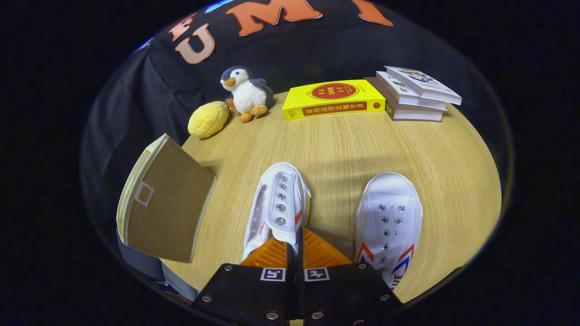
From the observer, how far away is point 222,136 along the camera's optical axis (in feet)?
1.436

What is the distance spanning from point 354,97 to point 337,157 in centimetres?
18.5

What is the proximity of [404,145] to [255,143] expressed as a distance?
1.087ft

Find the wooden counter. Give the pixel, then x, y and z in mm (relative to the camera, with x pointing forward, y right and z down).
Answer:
(344,149), at (258, 91, -40)

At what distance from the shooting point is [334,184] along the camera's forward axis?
224mm

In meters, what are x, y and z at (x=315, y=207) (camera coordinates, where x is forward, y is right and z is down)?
(0.210, 0.031, 0.064)

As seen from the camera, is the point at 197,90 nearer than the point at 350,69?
No

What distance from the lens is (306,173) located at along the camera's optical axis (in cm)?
25.3

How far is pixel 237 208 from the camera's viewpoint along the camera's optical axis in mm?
249

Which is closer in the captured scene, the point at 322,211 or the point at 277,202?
the point at 277,202

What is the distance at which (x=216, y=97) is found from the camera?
0.731 meters

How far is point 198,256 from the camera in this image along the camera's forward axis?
0.661ft

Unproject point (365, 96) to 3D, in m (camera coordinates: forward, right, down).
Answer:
(0.282, 0.166, -0.195)

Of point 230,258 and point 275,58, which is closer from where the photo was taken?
point 230,258

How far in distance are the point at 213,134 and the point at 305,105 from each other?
359 mm

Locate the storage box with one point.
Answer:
(165, 203)

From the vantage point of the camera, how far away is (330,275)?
60 millimetres

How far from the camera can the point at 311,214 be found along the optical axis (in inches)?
8.03

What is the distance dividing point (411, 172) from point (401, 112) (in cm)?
16.1
